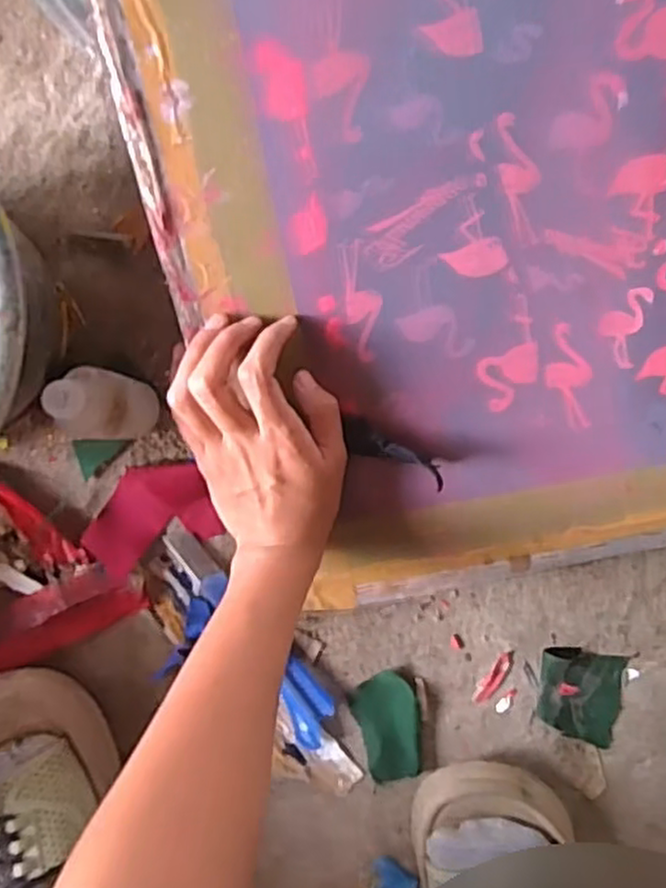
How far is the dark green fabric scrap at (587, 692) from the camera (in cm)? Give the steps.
Edge pixels: (587, 650), (570, 739)
Real size ≈ 6.3 cm
Size in the image = √((587 − 570)² + (739 − 650)²) = 91 px
Focal length ≈ 710 px
Distance = focal length × real size / size in the image = 710 × 6.3 / 91 = 49.2 cm
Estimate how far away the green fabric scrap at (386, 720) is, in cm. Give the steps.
Edge pixels: (378, 673), (404, 780)
Real size ≈ 7.5 cm
Size in the image = √((404 − 378)² + (780 − 673)²) = 110 px
Distance = focal length × real size / size in the image = 710 × 7.5 / 110 = 48.4 cm
